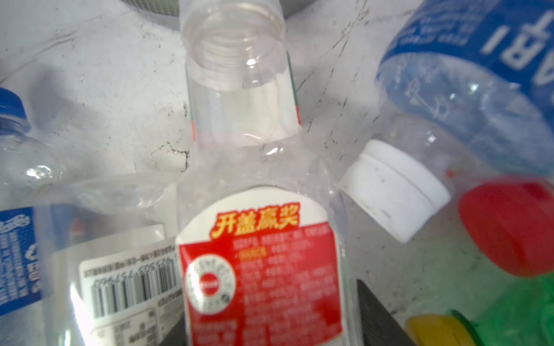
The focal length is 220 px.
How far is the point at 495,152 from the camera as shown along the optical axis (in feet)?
0.175

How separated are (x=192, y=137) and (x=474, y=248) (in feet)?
0.515

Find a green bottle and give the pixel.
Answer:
[546,314]

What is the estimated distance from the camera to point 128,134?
13.8 cm

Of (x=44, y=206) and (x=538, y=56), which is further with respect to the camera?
(x=44, y=206)

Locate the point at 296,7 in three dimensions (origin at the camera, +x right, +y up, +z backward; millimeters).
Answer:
(11, 84, -115)

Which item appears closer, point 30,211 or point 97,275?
point 97,275

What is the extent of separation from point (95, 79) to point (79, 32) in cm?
3.3

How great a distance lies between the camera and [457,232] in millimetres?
103

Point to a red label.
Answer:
(255, 265)

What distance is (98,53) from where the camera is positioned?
143 millimetres

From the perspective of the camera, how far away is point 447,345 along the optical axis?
2.90 inches

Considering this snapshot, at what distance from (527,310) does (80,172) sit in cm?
23.1

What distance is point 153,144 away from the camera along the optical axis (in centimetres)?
13.5

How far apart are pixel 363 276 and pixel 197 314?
88mm

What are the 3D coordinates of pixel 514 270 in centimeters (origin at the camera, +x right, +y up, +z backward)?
(8.7, -3.3, -7.6)

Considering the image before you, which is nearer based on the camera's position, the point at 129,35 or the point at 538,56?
the point at 538,56

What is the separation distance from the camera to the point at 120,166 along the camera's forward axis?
0.139 m

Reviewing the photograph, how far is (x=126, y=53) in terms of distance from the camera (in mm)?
139
